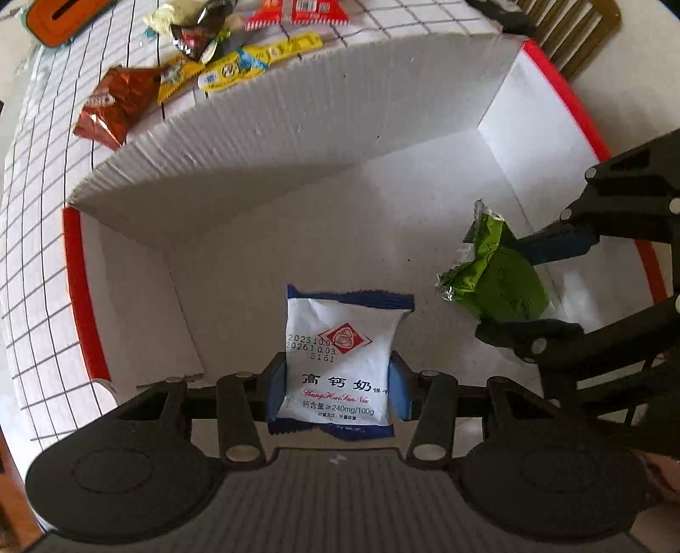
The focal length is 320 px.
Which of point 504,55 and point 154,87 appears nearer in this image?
point 504,55

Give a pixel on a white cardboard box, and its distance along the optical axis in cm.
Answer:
[297,119], 15.2 cm

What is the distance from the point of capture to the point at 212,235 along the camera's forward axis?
0.721 feet

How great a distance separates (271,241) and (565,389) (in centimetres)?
19.4

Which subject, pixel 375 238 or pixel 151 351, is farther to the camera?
pixel 375 238

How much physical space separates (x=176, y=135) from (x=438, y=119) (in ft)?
0.56

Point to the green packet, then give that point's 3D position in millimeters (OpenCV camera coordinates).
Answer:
(497, 272), at (77, -6, 139)

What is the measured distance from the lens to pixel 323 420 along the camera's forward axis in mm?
138

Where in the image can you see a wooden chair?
[570,30]

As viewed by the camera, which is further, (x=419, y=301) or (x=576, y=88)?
(x=576, y=88)

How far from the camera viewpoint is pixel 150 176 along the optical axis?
0.14 meters

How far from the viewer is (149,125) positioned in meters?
0.24

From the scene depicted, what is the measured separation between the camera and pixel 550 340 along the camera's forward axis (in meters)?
0.10

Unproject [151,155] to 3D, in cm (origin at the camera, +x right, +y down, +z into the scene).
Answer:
(-9.1, -6.3, 12.9)

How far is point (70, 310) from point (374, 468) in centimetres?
30.8

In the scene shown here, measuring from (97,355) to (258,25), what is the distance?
30.8 centimetres

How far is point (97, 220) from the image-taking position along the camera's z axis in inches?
5.43

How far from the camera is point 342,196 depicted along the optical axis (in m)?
0.22

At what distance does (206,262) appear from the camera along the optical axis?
0.716 feet

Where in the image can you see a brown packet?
(114,101)

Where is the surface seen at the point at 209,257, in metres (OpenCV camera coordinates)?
(-0.092, -0.019, 0.219)
